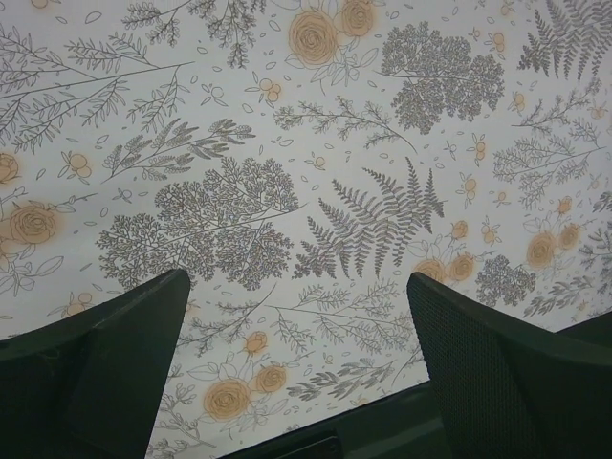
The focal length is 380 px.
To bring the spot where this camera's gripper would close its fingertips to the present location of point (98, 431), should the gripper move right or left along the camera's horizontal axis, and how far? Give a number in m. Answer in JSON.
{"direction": "left", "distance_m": 0.045}

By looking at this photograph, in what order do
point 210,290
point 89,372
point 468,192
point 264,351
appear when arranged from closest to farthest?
1. point 89,372
2. point 210,290
3. point 264,351
4. point 468,192

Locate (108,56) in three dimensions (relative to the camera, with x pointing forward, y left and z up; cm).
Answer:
(24.4, 12.5, 11.6)

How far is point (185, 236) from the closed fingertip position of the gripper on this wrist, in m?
0.159

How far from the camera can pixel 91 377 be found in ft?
0.271

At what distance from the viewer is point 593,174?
1.334 feet

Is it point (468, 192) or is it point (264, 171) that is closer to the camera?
point (264, 171)

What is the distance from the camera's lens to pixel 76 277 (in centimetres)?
26.5

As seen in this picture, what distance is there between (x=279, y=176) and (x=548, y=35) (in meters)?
0.294

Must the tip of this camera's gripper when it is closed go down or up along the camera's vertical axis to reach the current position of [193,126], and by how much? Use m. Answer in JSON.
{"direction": "up", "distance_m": 0.095}

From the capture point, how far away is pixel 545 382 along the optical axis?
0.065m

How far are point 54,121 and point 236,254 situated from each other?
15.3 cm

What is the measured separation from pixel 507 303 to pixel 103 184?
0.406 meters

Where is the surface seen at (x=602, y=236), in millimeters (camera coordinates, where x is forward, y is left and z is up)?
(432, -356, -4)

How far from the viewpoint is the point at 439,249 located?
36.1 cm

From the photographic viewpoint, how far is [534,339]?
8.0 centimetres

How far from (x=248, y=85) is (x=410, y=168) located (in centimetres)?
15.7

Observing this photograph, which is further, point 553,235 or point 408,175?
point 553,235

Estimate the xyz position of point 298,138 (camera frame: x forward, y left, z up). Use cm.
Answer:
(29.6, 0.0, 7.5)

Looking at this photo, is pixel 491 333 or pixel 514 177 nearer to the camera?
pixel 491 333

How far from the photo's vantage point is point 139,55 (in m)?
0.250

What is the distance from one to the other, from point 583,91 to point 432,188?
201 millimetres

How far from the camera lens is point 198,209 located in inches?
11.12

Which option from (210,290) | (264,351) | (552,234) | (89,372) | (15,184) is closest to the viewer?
(89,372)

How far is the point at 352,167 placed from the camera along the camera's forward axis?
12.40 inches

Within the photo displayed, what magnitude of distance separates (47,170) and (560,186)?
0.471 metres

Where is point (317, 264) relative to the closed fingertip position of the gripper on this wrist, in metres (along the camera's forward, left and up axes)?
(0.174, -0.018, -0.009)
